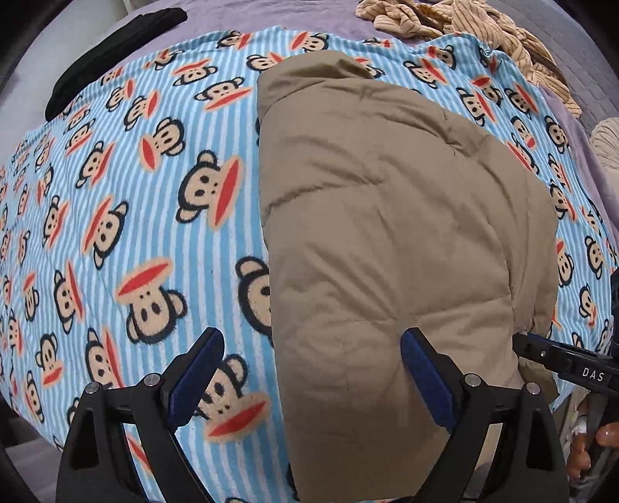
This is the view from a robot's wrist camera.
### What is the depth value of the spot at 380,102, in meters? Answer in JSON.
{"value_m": 0.141}

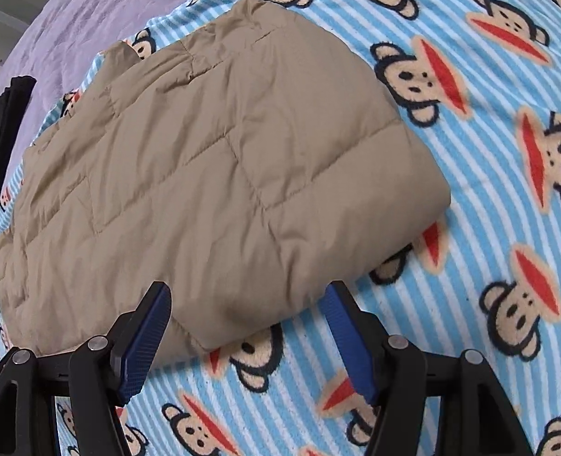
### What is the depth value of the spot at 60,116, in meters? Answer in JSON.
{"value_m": 0.336}

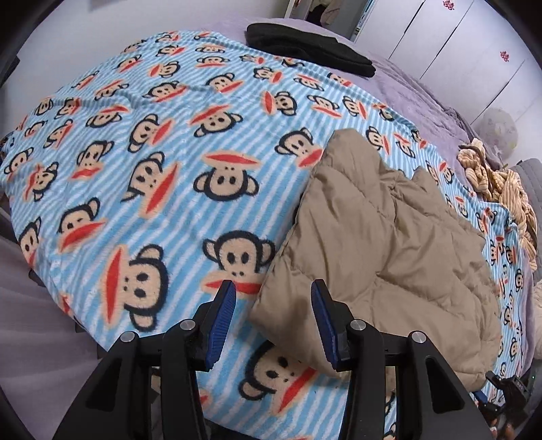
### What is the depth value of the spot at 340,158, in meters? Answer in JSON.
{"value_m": 0.206}

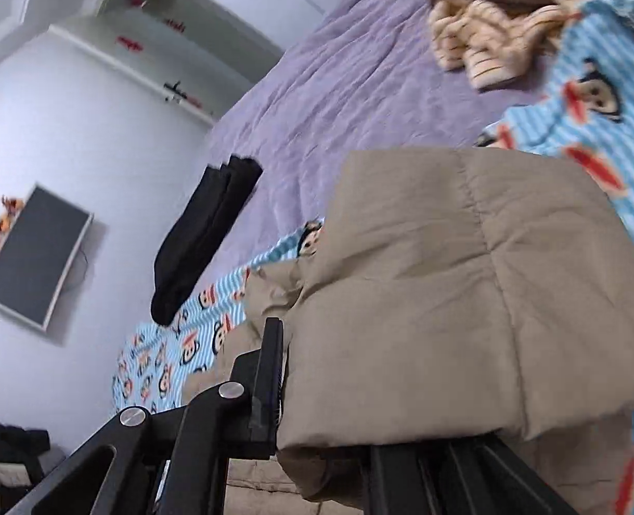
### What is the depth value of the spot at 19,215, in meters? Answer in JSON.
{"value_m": 1.178}

